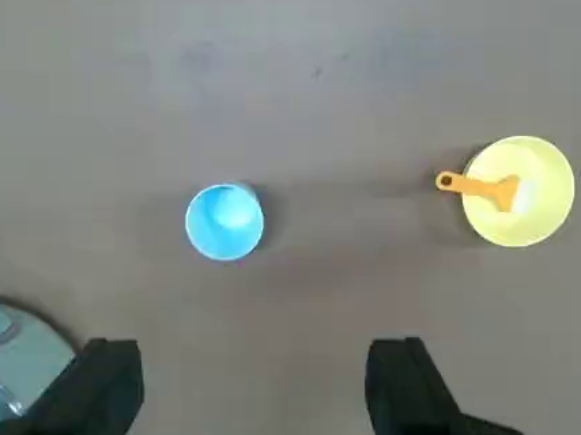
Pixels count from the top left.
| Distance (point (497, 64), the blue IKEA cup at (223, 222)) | 14 inches. |
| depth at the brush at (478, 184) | 22 inches. |
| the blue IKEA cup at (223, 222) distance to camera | 23 inches. |
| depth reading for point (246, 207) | 23 inches. |
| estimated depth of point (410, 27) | 22 inches. |
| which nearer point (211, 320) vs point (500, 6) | Point (500, 6). |
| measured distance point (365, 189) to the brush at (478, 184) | 5 inches. |
